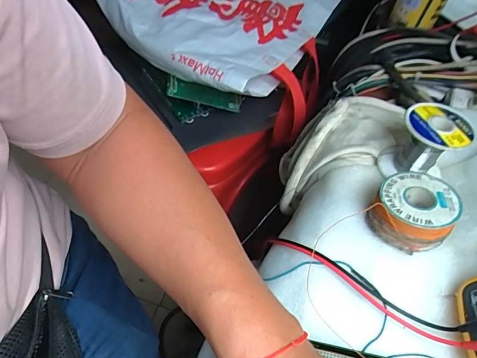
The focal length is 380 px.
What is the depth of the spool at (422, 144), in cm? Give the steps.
Opposite edges: (379, 170), (464, 118)
Physical size ≈ 10.1 cm
Size in the image = √((464 − 379)² + (170 − 118)²) = 100 px
Depth = focal length × physical size / size in the image = 380 × 10.1 / 100 = 38.4 cm
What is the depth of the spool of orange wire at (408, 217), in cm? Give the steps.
Opposite edges: (377, 192), (452, 231)
Physical size ≈ 7.9 cm
Size in the image = √((452 − 377)² + (231 − 192)²) = 85 px
Depth = focal length × physical size / size in the image = 380 × 7.9 / 85 = 35.3 cm
